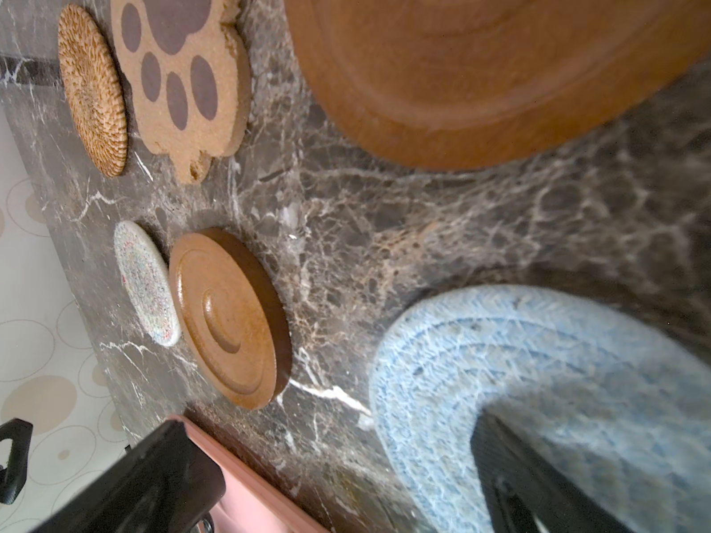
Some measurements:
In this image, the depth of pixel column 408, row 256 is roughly 4.1 in.
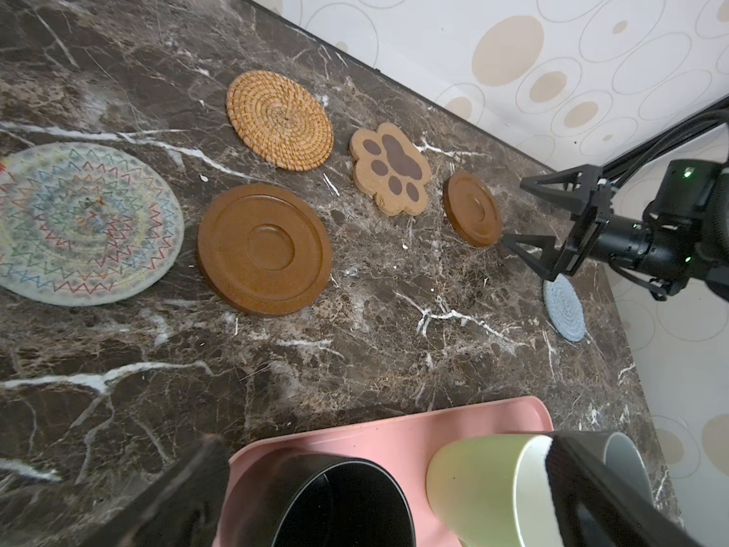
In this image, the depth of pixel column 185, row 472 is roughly 3.2 in.
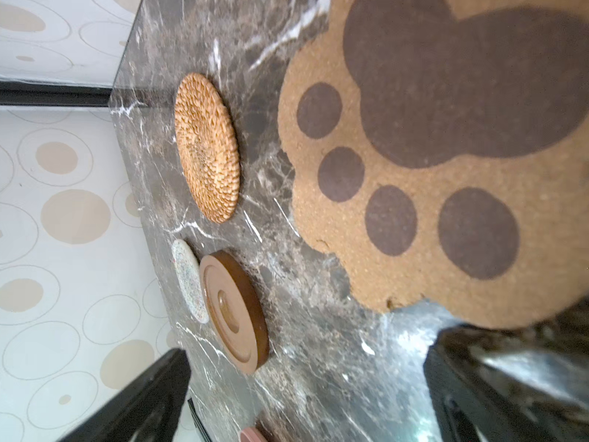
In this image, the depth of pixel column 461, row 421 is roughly 3.0 in.
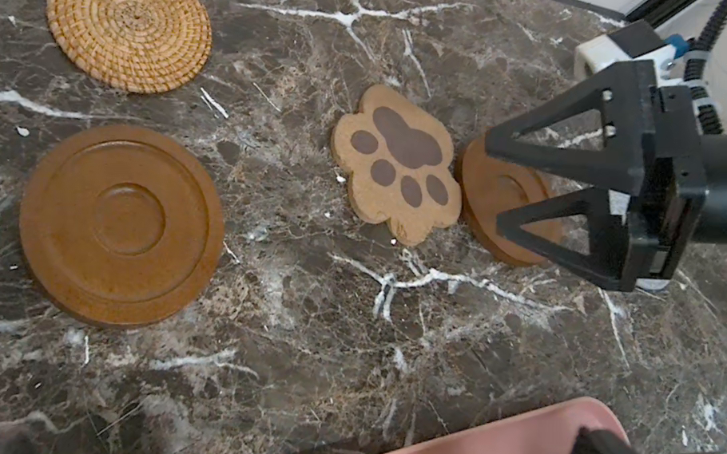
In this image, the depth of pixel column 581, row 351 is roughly 18.3 in.
